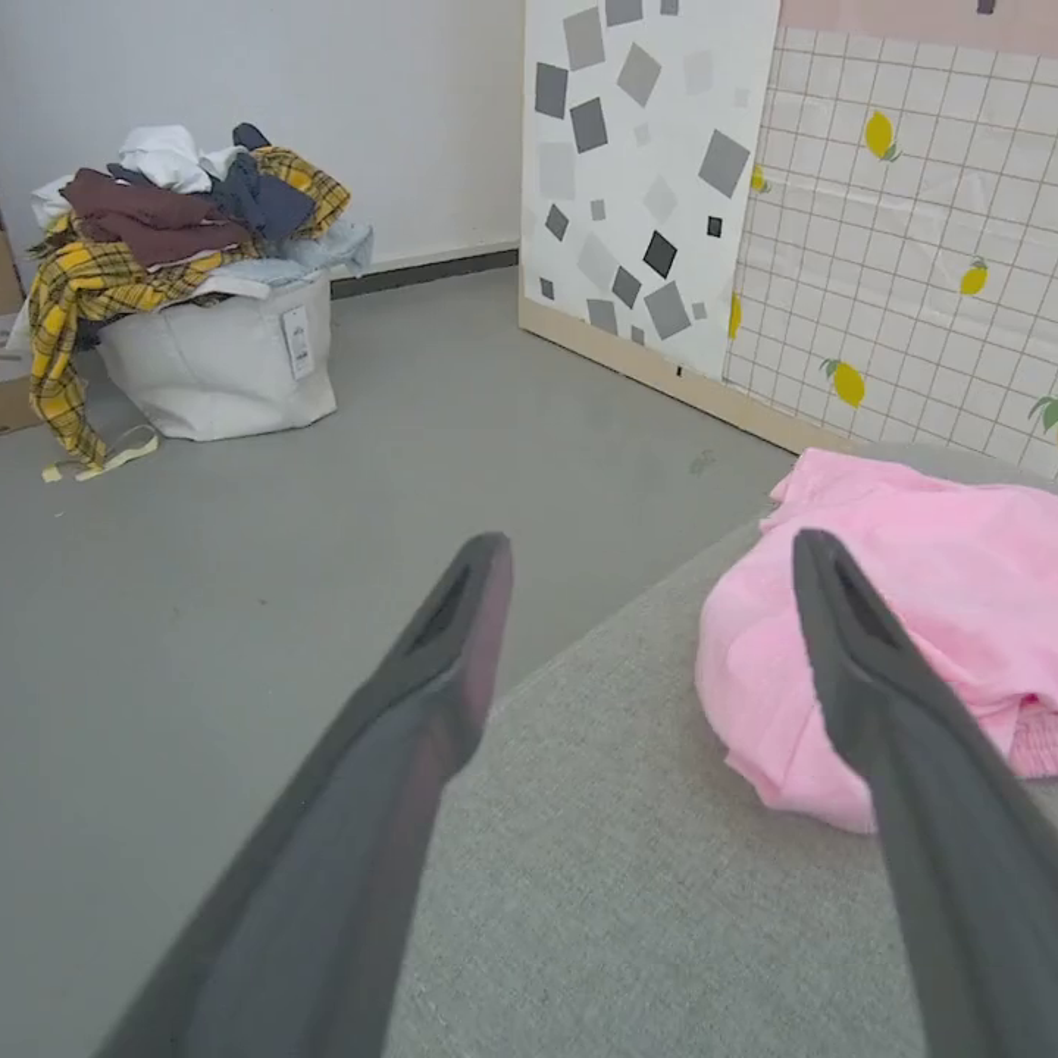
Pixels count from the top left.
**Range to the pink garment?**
It's 12.3 inches away.

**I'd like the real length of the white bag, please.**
12.8 inches.

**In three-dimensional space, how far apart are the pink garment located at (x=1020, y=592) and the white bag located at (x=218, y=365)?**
That's roughly 45.3 inches.

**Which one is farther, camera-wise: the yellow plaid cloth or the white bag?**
The white bag is further.

